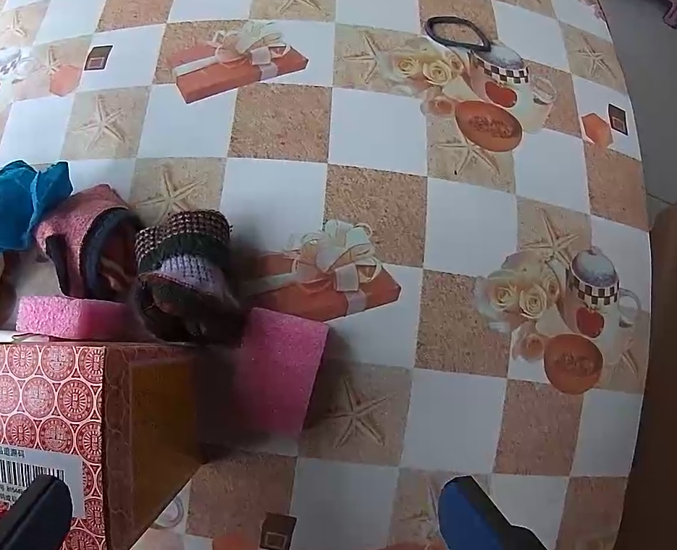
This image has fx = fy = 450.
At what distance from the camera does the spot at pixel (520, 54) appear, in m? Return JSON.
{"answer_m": 0.321}
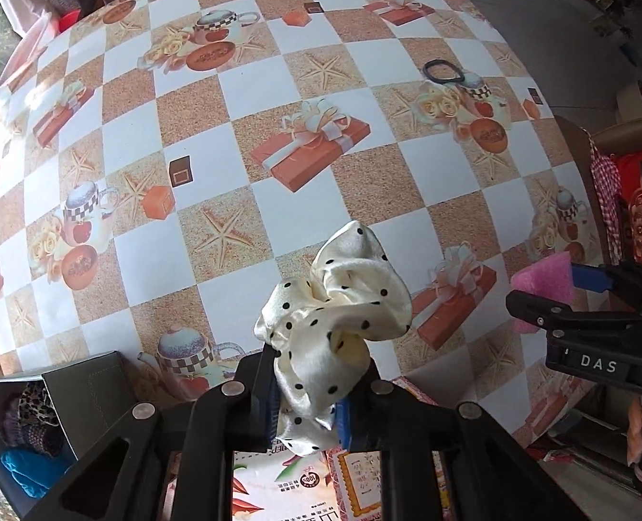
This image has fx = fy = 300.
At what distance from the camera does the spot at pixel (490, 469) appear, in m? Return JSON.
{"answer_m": 0.046}
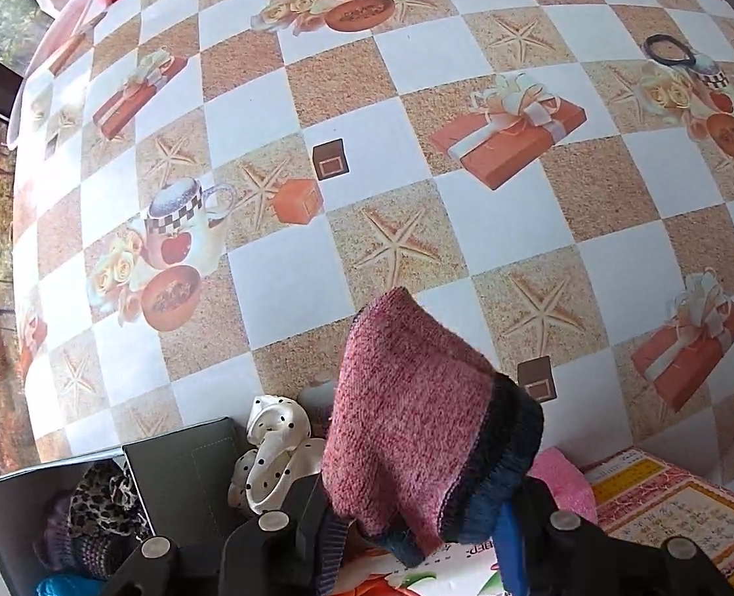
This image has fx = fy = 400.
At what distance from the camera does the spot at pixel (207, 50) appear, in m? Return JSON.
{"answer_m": 0.273}
